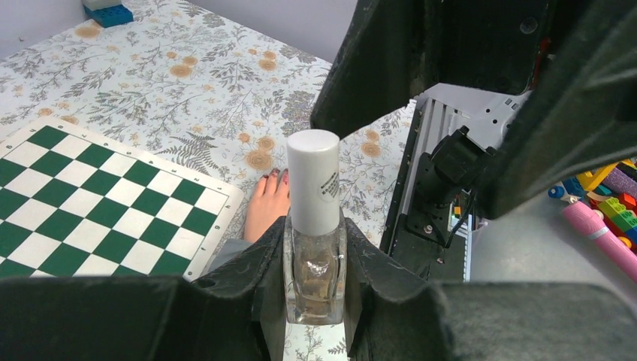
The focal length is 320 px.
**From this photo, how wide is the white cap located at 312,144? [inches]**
Around 0.6 inches across.

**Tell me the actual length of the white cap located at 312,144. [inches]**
1.3 inches or so.

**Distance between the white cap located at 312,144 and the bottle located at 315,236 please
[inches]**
Roughly 1.2 inches in a straight line.

